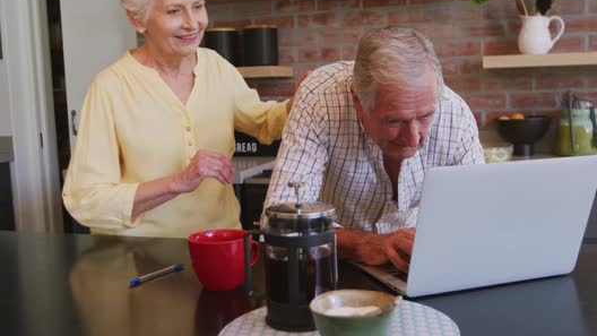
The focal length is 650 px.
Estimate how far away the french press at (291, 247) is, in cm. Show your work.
Opposite edges: (291, 181), (291, 332)
Physical size: about 22.4 cm
Size in the image = 332 - 181 = 151 px
Distance = focal length * physical size / size in the image = 650 * 22.4 / 151 = 96.4 cm
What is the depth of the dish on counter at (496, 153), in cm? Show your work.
Opposite edges: (483, 154), (512, 151)
Physical size: about 11.5 cm
Size in the image = sqrt((512 - 483)^2 + (154 - 151)^2) = 29 px
Distance = focal length * physical size / size in the image = 650 * 11.5 / 29 = 257.8 cm
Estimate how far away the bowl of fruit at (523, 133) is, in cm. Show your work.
Opposite edges: (496, 122), (551, 122)
Physical size: about 23.3 cm
Size in the image = 551 - 496 = 55 px
Distance = focal length * physical size / size in the image = 650 * 23.3 / 55 = 275.4 cm
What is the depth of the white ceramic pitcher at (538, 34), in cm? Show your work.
Opposite edges: (518, 34), (563, 33)
Physical size: about 18.4 cm
Size in the image = sqrt((563 - 518)^2 + (34 - 33)^2) = 45 px
Distance = focal length * physical size / size in the image = 650 * 18.4 / 45 = 265.8 cm
